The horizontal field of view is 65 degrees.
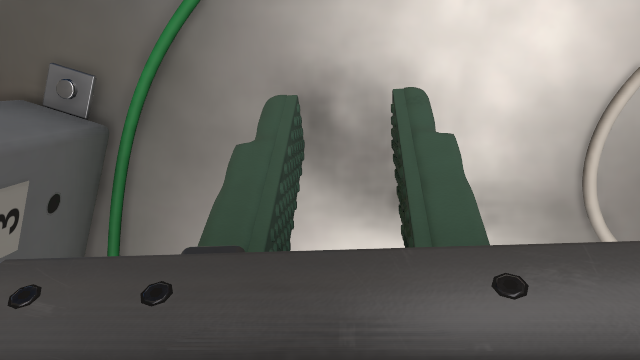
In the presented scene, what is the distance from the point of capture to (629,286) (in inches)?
2.66

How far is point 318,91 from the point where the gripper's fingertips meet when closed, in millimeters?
84

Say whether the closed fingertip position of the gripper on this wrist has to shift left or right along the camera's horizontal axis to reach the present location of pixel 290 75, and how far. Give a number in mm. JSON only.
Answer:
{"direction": "left", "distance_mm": 23}

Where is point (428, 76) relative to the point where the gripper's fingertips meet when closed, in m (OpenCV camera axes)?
(0.042, -0.029, 0.074)

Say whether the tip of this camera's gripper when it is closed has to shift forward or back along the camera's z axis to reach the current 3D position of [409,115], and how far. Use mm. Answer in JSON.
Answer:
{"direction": "back", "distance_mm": 24}

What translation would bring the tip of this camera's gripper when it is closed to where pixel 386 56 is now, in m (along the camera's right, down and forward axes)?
(0.023, -0.038, 0.074)

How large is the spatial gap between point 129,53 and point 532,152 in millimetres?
199

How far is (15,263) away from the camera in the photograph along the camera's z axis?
83 millimetres

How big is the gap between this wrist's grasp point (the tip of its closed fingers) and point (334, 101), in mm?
82

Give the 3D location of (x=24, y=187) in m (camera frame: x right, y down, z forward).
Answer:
(-0.115, 0.003, 0.196)

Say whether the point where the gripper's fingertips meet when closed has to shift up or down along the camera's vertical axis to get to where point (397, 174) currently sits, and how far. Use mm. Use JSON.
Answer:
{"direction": "down", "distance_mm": 18}

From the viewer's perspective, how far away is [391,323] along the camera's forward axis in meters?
0.066

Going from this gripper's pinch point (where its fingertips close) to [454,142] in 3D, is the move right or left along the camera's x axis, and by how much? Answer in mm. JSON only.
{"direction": "right", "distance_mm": 25}

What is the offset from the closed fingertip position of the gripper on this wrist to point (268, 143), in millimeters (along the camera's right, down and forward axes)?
(-22, 10, -30)

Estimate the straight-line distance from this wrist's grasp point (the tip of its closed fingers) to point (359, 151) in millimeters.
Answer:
85

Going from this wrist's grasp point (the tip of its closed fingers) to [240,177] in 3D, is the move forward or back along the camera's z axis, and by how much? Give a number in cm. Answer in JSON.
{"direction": "back", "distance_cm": 4.1}

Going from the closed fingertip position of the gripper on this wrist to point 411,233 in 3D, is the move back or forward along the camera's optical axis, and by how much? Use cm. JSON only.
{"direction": "back", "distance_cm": 6.0}

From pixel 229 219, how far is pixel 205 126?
152 mm

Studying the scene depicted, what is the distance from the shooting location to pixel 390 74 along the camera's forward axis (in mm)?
238
